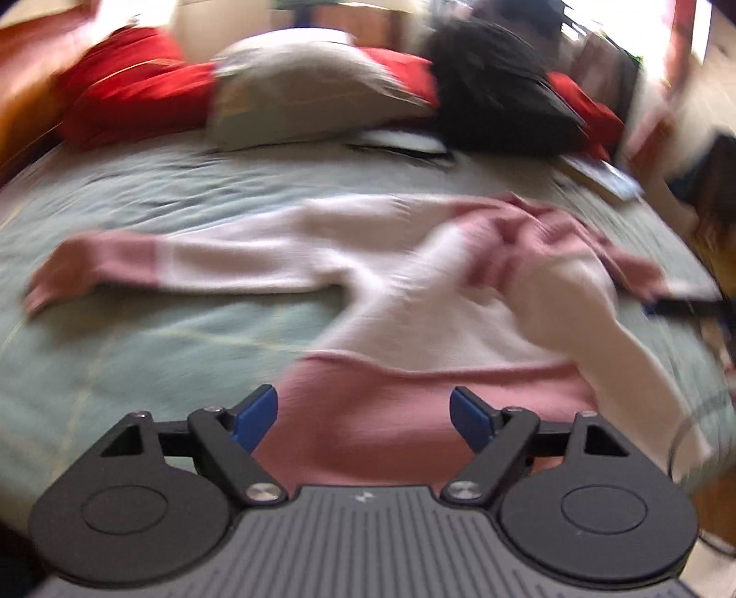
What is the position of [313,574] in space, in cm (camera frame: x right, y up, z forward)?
(-0.8, -3.9, 4.0)

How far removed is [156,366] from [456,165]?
0.577 metres

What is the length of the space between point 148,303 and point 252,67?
608mm

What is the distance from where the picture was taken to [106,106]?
55.5 cm

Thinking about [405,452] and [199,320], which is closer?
[405,452]

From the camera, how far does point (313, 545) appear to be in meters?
0.046

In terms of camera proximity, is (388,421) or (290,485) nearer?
(290,485)

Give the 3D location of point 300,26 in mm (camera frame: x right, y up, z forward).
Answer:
(-332, 1465, 1296)

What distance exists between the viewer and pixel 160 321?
0.892ft

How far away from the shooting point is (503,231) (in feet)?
1.157

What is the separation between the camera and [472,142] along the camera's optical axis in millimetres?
621

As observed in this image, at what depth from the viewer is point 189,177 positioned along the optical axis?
1.577 ft

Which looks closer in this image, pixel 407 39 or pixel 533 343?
pixel 533 343

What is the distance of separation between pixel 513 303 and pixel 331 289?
0.180 meters

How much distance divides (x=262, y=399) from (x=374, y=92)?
2.161 feet

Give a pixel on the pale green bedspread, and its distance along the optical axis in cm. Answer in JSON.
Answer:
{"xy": [138, 331], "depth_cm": 26.0}

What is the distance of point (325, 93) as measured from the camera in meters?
0.574

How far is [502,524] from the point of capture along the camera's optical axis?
0.049 meters
